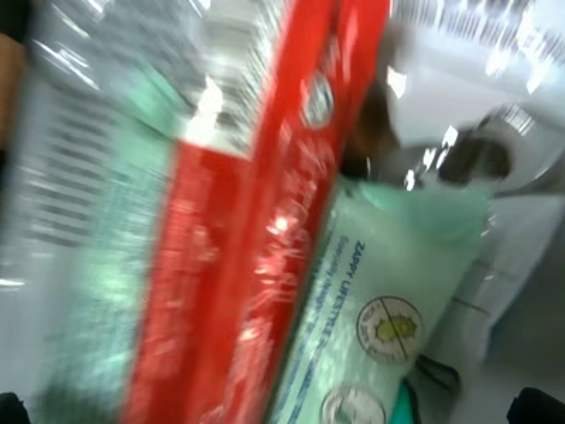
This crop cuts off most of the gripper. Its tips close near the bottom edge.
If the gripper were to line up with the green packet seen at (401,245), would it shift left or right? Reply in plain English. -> Right, as far as I can tell.
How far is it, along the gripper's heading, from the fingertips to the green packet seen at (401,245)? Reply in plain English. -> 0.011 m more.
